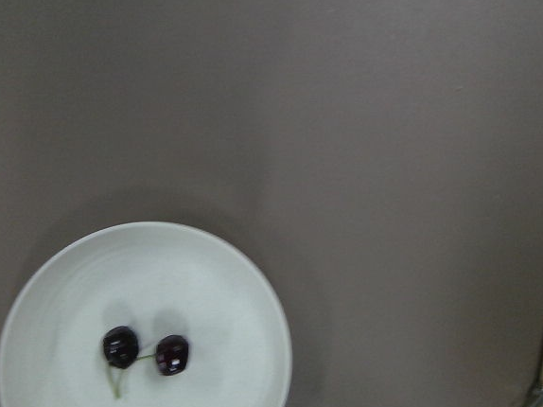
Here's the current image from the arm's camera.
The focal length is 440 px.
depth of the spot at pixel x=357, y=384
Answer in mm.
The depth is 343 mm.

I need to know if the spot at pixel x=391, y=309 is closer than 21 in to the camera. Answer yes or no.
Yes

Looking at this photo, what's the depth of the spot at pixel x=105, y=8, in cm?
The camera is 34.3 cm from the spot at pixel x=105, y=8.

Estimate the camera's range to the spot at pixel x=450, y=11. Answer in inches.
Around 14.2 in.

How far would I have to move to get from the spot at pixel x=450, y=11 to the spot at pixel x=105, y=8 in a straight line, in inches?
I'd say 10.9 in.

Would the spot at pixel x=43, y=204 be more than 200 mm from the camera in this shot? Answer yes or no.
Yes

